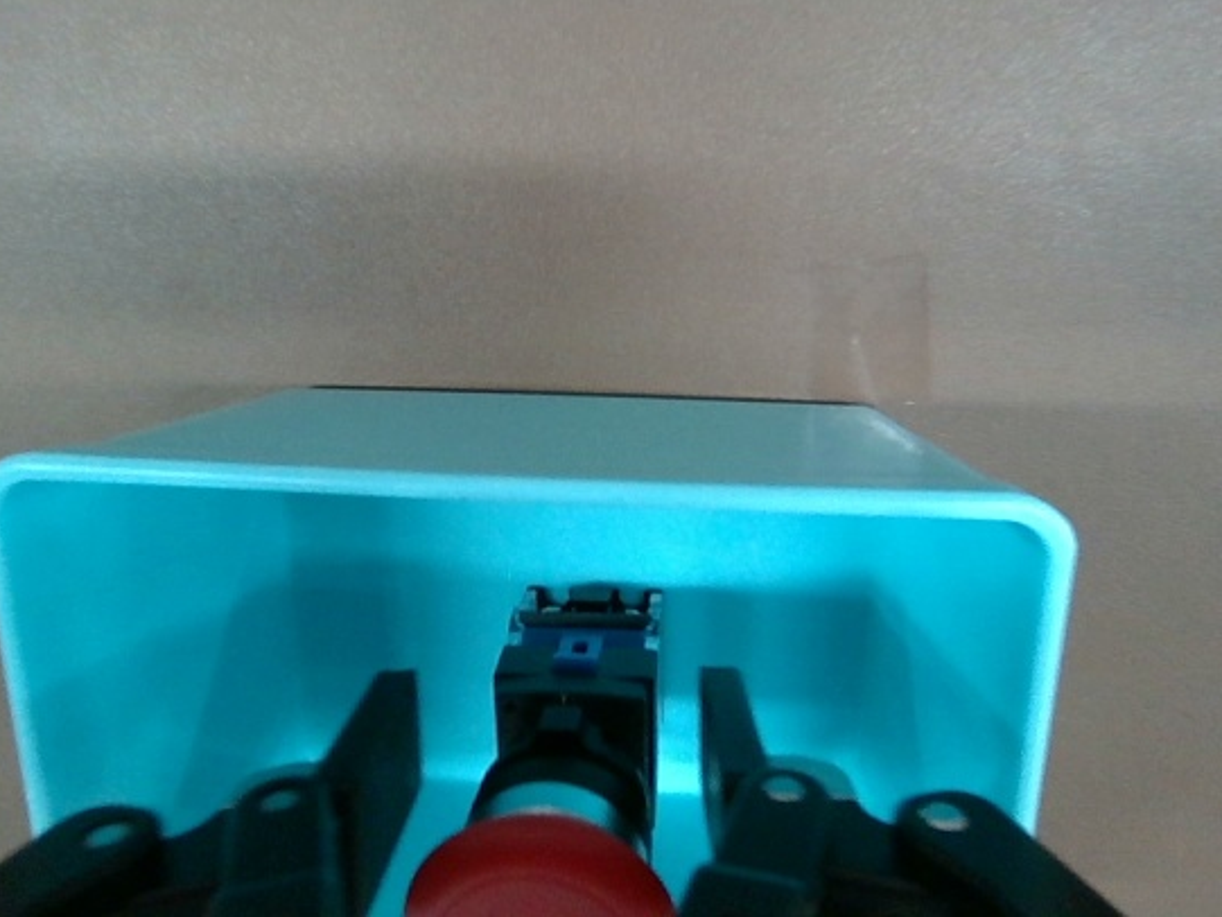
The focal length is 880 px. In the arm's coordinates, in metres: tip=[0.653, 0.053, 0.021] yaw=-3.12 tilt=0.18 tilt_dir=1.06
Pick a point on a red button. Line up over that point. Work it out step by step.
Red button: pixel (520, 866)
Going straight down, the gripper lands at: (580, 634)
Offset right in the picture: about 0.003 m
Offset up in the picture: about 0.013 m (measured parallel to the ground, though from here the point appears below the landing spot)
Picture right, in the arm's axes = (cos(yaw), sin(yaw)) = (cos(-3.12), sin(-3.12)) = (-1.000, -0.022)
Picture up, in the arm's axes = (-sin(yaw), cos(yaw)) = (0.022, -1.000)
Move = offset right * picture right + offset up * picture up = 0.003 * (-1.000, -0.022) + 0.013 * (0.022, -1.000) = (-0.003, -0.013) m
Target = tip + move = (0.653, 0.053) + (-0.003, -0.013) = (0.650, 0.040) m
Distance to move = sqrt((-0.003)^2 + (-0.013)^2) = 0.013 m
Lined up already (within 0.02 m)? 0.013 < 0.02, so yes
